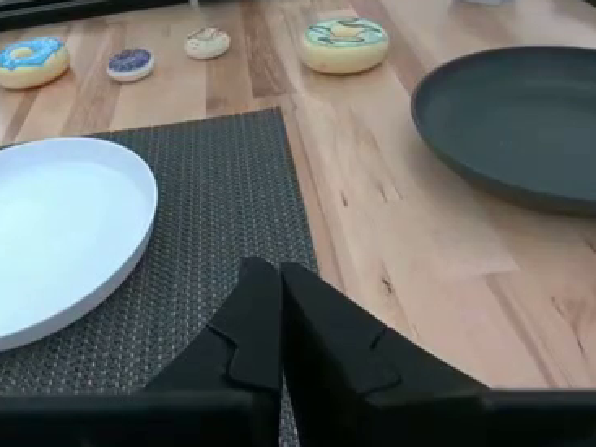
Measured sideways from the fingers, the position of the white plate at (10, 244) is 0.158 metres left.
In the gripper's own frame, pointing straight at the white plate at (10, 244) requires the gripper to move down.
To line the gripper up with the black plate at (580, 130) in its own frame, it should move 0.235 metres right and 0.034 metres down.
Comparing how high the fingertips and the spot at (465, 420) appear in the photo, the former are higher.
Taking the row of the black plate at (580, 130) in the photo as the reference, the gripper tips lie below it.
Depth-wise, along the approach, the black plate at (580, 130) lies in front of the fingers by 0.264 metres.
